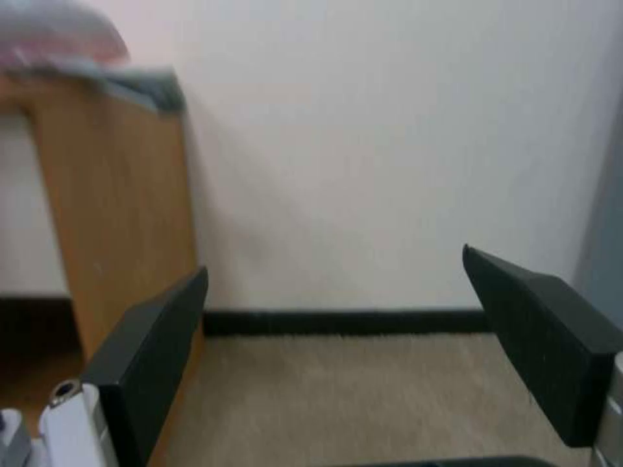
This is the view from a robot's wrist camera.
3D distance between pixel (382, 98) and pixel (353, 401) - 445 mm
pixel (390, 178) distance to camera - 649 mm
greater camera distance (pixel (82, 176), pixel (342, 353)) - pixel (342, 353)
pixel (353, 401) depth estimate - 619 mm
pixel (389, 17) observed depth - 566 mm
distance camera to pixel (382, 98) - 605 mm
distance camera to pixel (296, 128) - 620 mm
